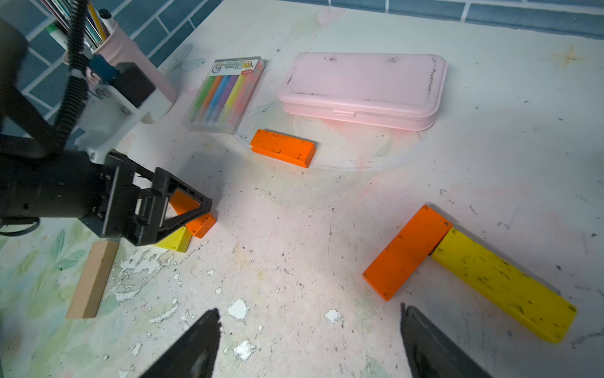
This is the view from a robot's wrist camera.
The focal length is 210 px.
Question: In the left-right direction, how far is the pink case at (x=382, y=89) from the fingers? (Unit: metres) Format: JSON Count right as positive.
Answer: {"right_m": 0.089}

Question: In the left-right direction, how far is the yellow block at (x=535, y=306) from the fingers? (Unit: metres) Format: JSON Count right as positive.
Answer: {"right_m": 0.171}

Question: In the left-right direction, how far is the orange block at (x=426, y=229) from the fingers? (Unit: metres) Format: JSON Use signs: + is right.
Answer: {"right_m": 0.111}

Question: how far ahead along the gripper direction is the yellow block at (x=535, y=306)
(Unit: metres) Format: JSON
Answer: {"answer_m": 0.045}

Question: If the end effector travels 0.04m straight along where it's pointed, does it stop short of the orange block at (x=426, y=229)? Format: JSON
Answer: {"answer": true}

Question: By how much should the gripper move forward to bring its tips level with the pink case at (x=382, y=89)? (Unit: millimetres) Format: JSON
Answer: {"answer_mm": 212}

